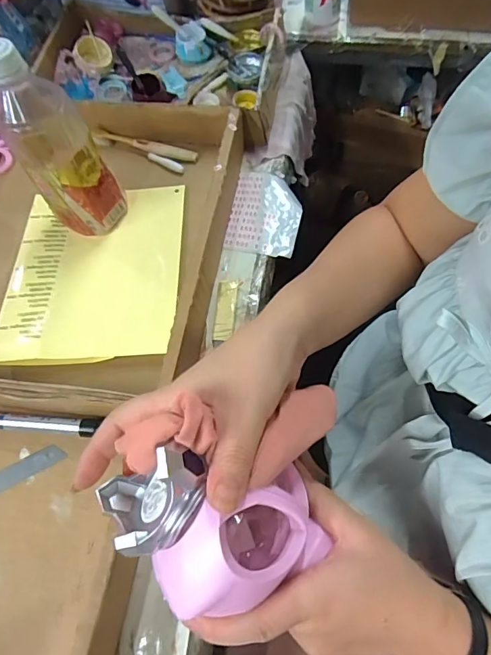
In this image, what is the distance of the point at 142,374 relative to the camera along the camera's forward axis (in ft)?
1.41

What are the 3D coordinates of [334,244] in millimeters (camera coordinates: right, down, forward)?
(78, -70, 361)

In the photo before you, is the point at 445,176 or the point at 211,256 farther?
the point at 211,256

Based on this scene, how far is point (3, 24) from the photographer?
543 mm

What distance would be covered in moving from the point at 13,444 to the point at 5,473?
0.078ft

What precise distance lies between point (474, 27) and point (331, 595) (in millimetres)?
718

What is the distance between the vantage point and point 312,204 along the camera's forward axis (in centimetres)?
96.8

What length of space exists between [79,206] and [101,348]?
144 mm

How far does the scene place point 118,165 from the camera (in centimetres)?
54.5

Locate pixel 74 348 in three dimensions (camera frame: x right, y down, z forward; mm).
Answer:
(-154, 19, 440)

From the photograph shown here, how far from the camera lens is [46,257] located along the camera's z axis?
497 mm

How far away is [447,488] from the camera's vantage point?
277 mm

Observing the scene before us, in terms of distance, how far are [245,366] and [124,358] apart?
0.21m

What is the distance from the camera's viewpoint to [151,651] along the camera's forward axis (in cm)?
34.0

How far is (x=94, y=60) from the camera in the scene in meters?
0.62

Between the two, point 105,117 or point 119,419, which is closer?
point 119,419

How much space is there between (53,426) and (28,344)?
0.280 feet

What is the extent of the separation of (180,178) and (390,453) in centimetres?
37.8

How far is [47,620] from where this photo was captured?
0.36m

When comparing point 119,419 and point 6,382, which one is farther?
point 6,382

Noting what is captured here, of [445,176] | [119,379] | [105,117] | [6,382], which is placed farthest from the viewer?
[105,117]

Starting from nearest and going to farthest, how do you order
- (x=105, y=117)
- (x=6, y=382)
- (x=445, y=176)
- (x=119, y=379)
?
(x=445, y=176) → (x=6, y=382) → (x=119, y=379) → (x=105, y=117)

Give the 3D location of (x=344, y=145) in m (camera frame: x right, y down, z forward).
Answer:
(0.213, -0.374, 0.879)
